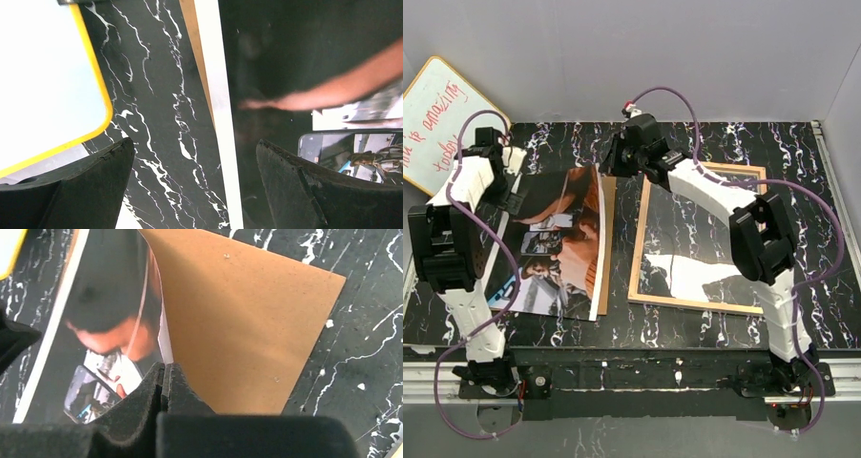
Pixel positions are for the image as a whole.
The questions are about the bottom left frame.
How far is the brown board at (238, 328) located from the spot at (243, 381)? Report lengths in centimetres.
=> About 4.4 cm.
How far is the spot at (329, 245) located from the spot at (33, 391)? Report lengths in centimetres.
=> About 39.9 cm.
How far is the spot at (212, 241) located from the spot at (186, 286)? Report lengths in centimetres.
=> About 4.7 cm.
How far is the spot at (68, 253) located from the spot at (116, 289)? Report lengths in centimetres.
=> About 10.1 cm.
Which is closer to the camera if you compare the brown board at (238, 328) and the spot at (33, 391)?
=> The brown board at (238, 328).
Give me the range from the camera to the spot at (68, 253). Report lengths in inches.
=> About 15.3 in.
